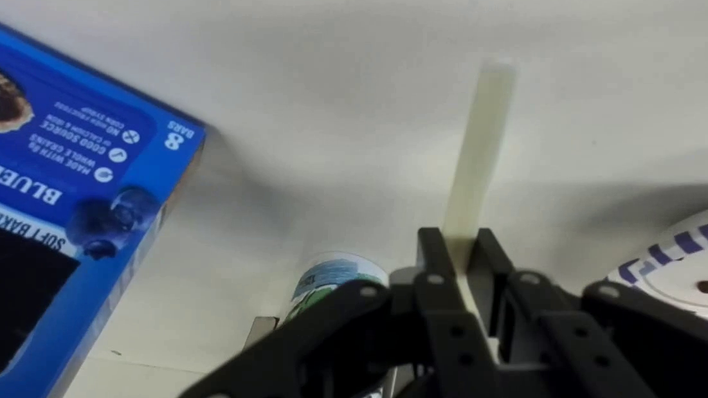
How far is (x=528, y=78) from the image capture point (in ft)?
0.60

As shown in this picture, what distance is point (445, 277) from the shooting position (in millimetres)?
129

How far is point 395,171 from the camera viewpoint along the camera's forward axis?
9.47 inches

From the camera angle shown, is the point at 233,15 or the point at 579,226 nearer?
the point at 233,15

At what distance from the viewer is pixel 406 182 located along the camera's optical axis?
245mm

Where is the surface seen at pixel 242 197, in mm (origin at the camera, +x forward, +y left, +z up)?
(286, 67, 1)

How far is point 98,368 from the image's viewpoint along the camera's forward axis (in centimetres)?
63.3

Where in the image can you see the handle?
[481, 147]

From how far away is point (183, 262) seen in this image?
14.41 inches

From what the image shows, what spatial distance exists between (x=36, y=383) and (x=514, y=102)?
0.682 ft

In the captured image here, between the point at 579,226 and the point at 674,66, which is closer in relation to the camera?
the point at 674,66

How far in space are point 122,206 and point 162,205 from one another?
0.02 m

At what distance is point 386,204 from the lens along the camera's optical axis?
10.34 inches

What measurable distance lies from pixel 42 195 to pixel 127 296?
279mm

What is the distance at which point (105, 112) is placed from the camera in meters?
0.22

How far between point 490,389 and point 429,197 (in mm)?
177

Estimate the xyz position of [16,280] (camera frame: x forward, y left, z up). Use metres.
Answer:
(0.178, 0.124, -0.030)

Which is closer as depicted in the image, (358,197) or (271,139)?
(271,139)
